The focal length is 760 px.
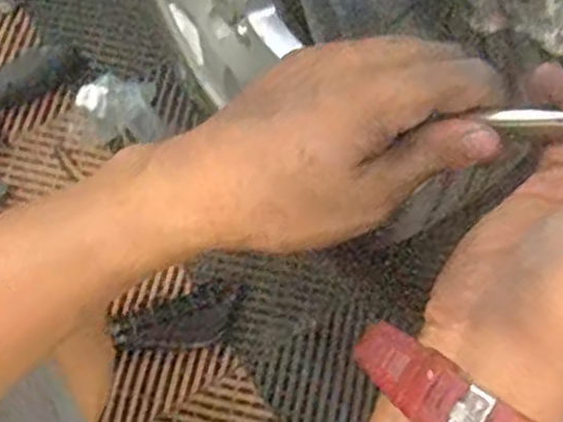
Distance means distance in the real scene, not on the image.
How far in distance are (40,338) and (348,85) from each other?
16.6cm

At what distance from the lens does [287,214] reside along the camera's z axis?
1.014 feet

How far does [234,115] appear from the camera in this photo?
0.333 metres

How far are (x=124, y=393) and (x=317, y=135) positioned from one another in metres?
0.637

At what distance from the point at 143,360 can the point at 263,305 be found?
0.509ft

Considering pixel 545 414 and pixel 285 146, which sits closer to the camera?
pixel 545 414

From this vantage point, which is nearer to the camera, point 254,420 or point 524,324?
point 524,324

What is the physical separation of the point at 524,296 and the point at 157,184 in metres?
0.152

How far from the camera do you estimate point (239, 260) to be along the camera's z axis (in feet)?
3.022

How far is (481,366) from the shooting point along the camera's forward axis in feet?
0.819

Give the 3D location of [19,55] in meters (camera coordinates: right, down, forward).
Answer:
(-0.344, -0.203, 0.983)

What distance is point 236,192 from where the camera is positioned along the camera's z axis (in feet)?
1.014

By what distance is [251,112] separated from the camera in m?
0.328

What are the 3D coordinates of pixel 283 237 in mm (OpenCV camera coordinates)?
(1, 11, 315)

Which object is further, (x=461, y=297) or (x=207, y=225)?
(x=207, y=225)

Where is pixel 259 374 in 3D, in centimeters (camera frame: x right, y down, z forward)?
(-2.6, 19.1, 88.4)

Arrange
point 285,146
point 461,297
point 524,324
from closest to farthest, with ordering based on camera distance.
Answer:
point 524,324, point 461,297, point 285,146

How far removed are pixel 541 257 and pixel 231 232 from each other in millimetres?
126

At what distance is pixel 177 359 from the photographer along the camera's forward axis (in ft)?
2.891

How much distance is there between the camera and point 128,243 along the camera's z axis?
0.309m

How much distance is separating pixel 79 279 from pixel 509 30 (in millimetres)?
241

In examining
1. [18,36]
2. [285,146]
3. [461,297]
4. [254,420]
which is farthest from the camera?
[18,36]

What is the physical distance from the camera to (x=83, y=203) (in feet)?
1.046
